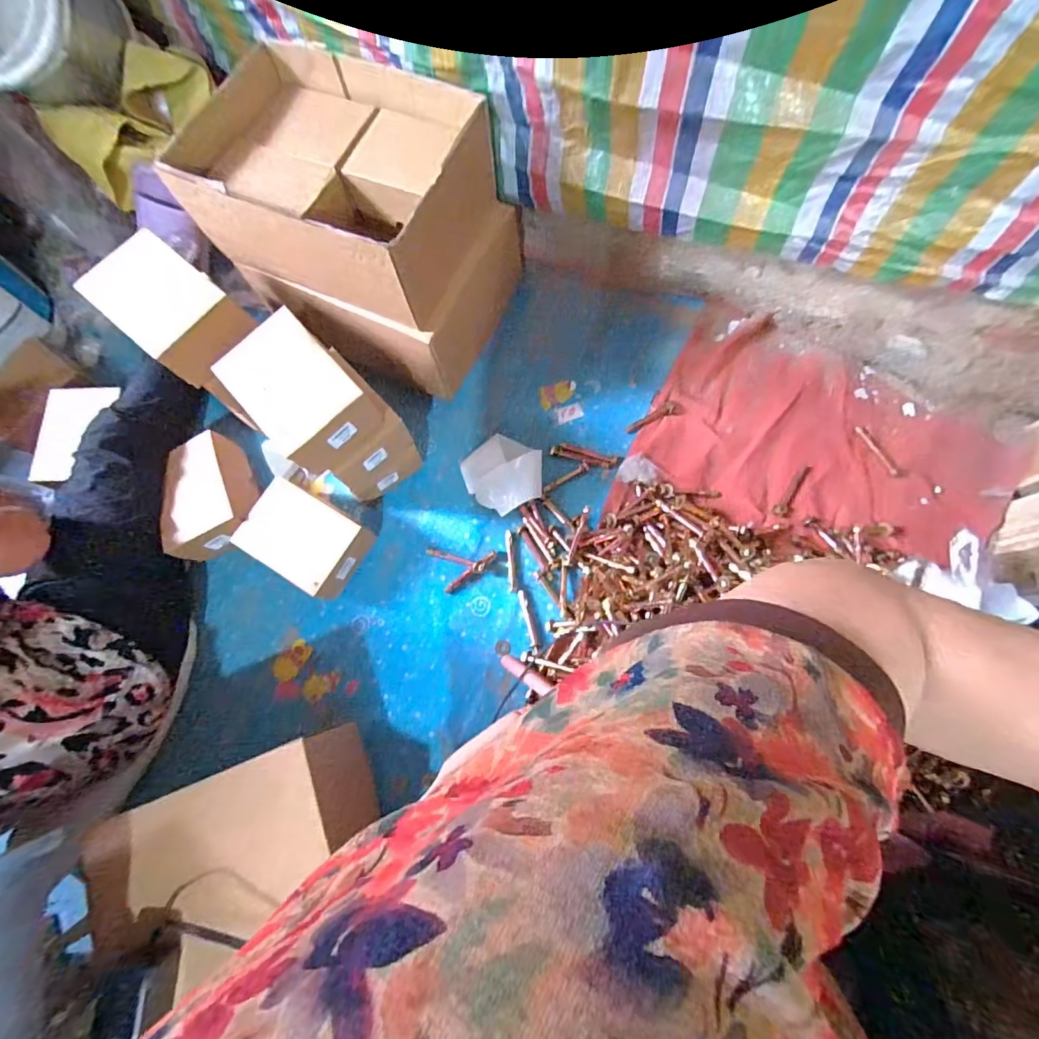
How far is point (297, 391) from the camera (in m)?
0.62
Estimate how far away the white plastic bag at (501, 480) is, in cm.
89.0
